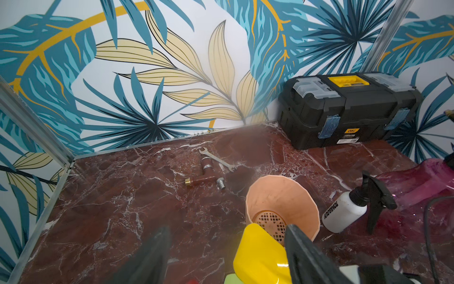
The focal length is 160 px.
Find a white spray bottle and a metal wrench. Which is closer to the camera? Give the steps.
White spray bottle: pixel (349, 207), depth: about 32.9 cm
Metal wrench: pixel (232, 168), depth: about 51.6 cm
Compare the depths: 32.9 < 51.6
Closer to the camera: white spray bottle
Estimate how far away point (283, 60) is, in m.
0.57
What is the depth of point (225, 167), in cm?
52.1
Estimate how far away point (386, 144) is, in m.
0.60
